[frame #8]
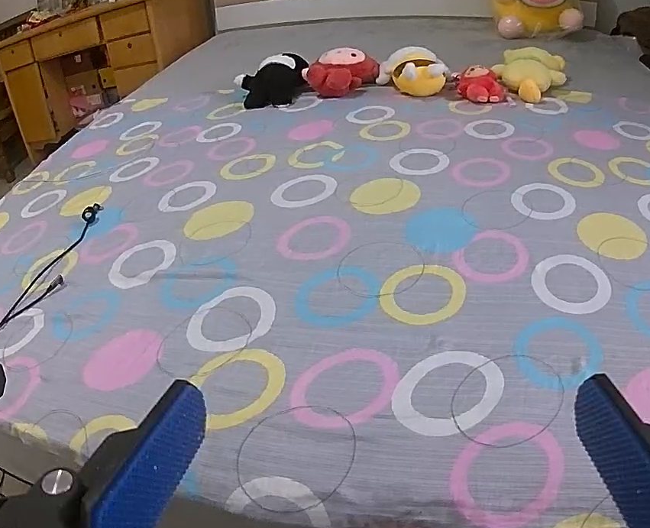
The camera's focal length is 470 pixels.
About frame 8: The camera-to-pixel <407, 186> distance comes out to 749 mm.
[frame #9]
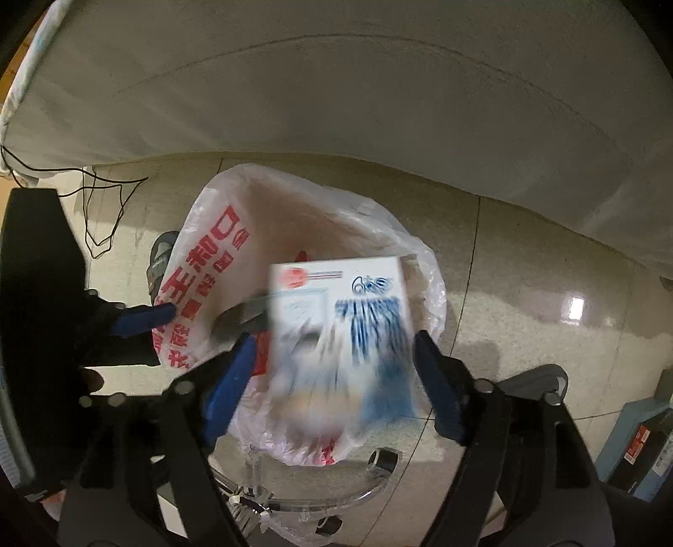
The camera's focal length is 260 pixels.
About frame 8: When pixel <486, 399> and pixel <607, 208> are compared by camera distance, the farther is pixel <607, 208>.
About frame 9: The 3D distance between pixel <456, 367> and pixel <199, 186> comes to 542 mm.
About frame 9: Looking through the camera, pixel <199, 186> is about 463 mm away.
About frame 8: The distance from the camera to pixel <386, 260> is 608 mm.
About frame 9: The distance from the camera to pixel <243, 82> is 110 mm.
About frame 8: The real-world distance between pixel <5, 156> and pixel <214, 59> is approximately 1537 mm.
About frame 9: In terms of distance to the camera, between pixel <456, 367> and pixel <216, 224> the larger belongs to pixel <216, 224>.
